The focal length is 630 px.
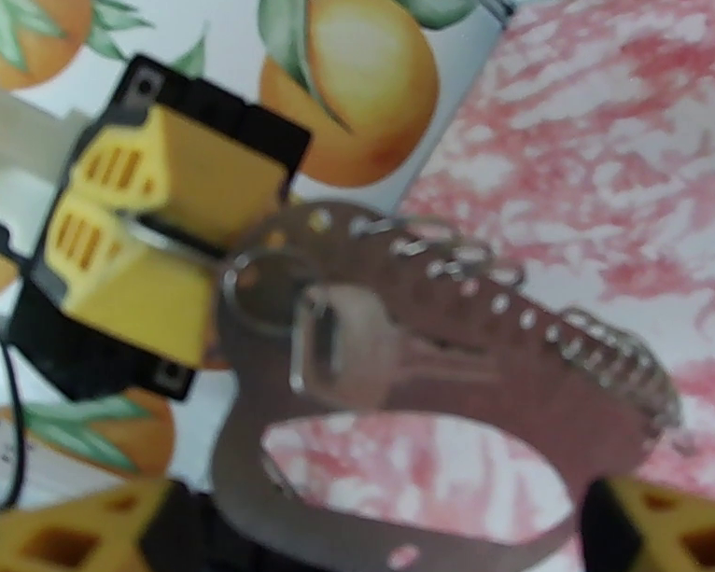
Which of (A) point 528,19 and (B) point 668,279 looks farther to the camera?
(A) point 528,19

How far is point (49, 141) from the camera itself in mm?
176

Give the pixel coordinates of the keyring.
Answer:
(483, 552)

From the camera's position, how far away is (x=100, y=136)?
0.485 feet

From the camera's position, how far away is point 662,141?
49.2 cm

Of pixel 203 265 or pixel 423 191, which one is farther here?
pixel 423 191

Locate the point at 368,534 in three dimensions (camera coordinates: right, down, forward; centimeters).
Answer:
(0.2, 5.6, 13.2)

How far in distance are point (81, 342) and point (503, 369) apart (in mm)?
126

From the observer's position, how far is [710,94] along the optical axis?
465 mm

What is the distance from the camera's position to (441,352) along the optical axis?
0.399 feet

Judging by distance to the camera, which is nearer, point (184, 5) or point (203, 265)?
point (203, 265)

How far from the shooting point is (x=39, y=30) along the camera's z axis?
0.632 m

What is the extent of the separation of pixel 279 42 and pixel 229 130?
2.102 ft

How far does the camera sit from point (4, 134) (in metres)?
0.163

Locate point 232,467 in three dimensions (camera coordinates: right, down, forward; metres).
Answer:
(-0.025, 0.037, 0.120)

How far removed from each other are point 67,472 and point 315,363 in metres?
0.435

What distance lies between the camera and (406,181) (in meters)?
0.896

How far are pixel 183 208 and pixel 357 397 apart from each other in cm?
4.8
